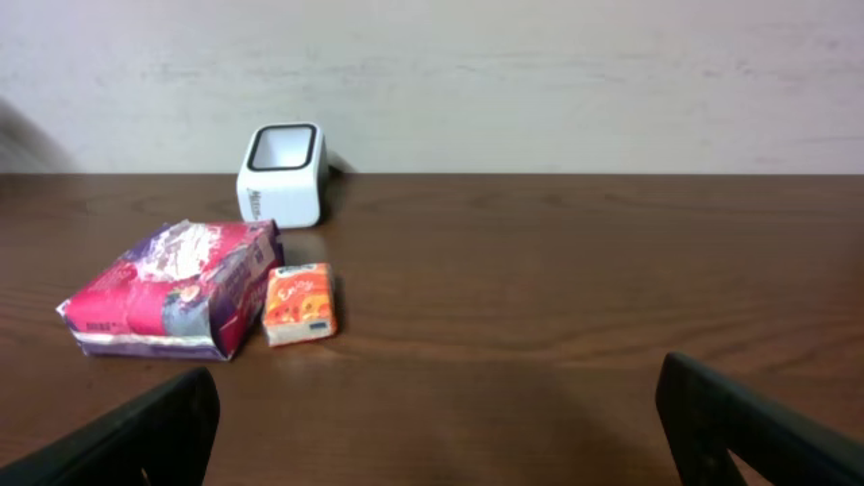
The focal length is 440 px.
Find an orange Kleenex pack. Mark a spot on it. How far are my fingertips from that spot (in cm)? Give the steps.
Where the fingertips would meet: pixel (427, 402), depth ≈ 9.5 cm
Orange Kleenex pack: pixel (299, 319), depth ≈ 32.2 cm
Ahead = object depth - fingertip depth = 32.2 - 9.5 = 22.7 cm
Right of the fingertips ≈ -9.5 cm
Down from the fingertips ≈ 2.3 cm
Total distance = √(ahead² + right² + down²) = √(22.7² + (-9.5)² + 2.3²) = 24.7 cm
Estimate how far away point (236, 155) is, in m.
0.625
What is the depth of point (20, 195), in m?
0.603
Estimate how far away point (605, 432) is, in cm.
26.5
